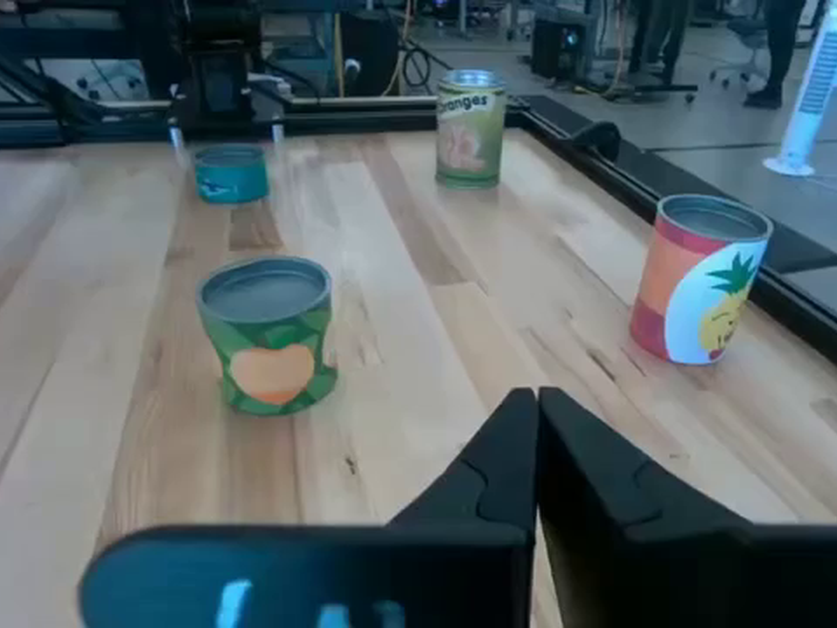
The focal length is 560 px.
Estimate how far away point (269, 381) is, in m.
0.279
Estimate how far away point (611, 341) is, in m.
0.364
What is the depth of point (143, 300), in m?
0.368
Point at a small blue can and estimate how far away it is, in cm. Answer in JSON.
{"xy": [232, 177], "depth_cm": 49.6}
